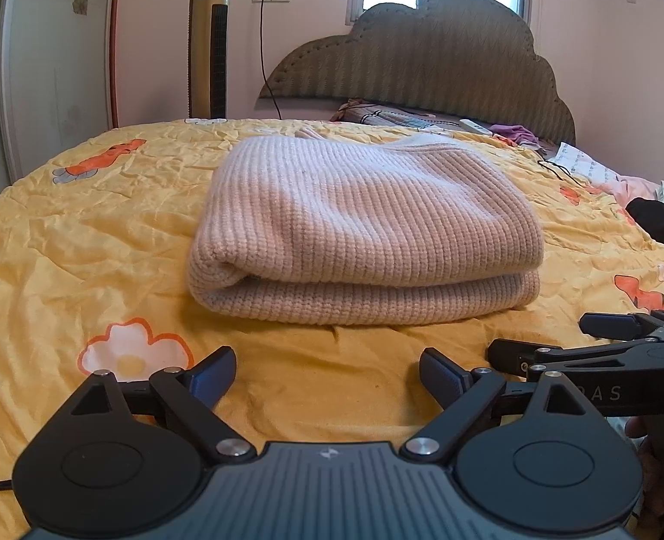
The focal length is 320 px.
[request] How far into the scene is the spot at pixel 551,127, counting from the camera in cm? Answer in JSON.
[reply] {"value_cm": 166.5}
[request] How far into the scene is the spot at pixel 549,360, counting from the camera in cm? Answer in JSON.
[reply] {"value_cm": 11.9}
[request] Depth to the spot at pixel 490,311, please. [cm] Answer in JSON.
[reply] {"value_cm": 19.0}
